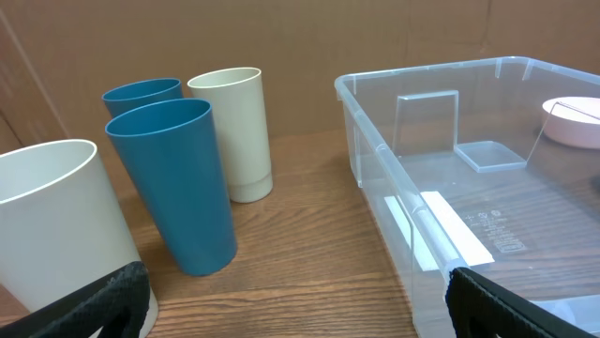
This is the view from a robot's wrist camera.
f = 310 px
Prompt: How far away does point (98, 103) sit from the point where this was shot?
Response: Roughly 57.2 cm.

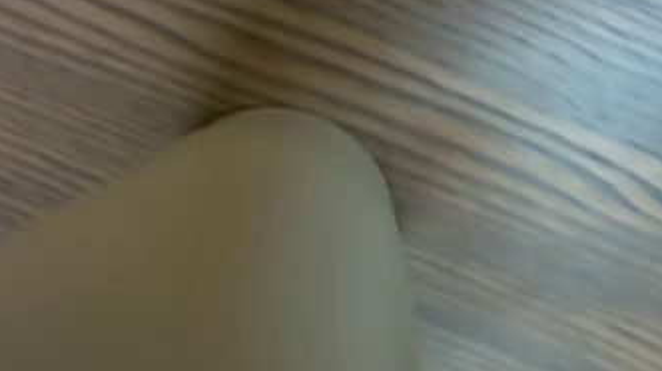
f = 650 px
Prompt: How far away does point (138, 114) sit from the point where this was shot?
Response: Roughly 21.1 cm.

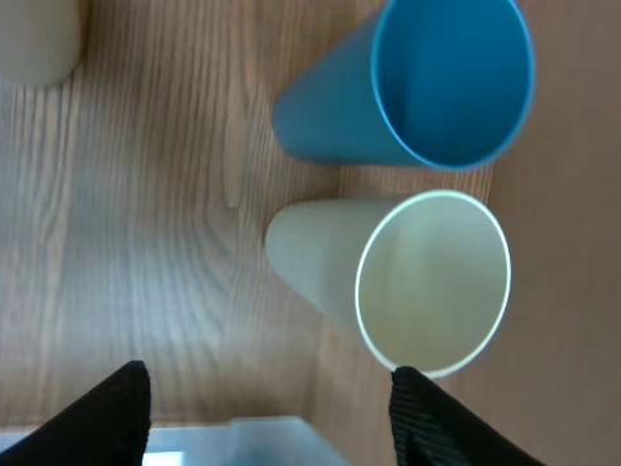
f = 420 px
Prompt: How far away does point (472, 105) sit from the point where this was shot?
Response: Roughly 23.9 cm.

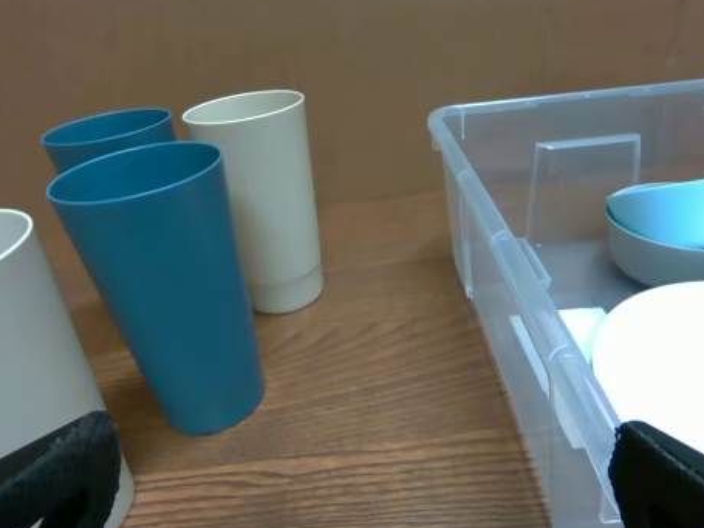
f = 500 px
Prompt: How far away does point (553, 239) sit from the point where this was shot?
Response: Roughly 46.5 cm.

